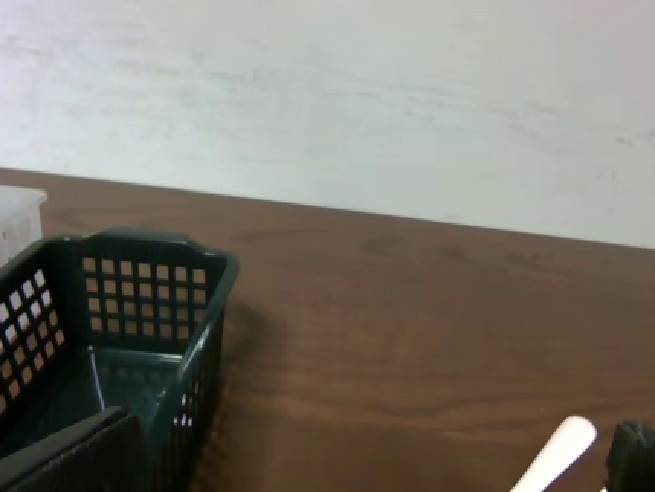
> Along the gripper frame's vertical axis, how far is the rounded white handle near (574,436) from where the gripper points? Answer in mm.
It's 171 mm down.
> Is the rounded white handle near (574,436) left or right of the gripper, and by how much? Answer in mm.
138 mm right or so.
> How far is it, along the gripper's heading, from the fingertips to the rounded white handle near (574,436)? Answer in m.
Roughly 0.19 m.
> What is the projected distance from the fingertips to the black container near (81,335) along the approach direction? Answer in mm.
The black container near (81,335) is 219 mm ahead.
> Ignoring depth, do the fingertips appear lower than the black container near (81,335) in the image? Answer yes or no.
Yes.
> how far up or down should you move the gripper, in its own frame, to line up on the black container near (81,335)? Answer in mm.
The gripper should go 110 mm down.
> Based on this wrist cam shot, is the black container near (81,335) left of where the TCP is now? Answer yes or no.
yes
